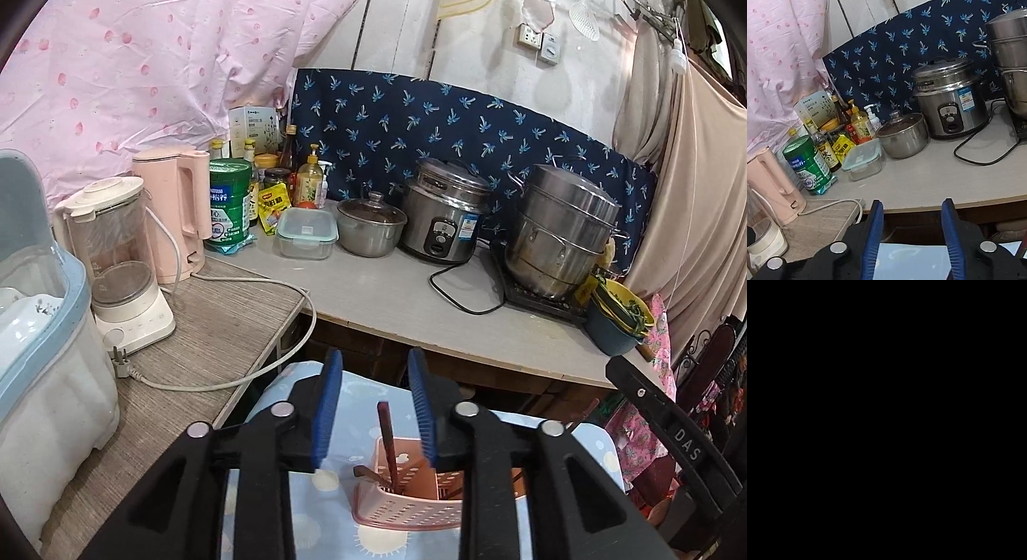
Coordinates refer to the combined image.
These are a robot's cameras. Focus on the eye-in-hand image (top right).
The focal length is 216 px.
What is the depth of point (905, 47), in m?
0.897
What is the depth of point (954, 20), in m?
0.768
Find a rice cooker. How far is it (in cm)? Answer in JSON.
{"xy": [950, 101], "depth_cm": 68.2}
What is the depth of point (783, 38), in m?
0.753
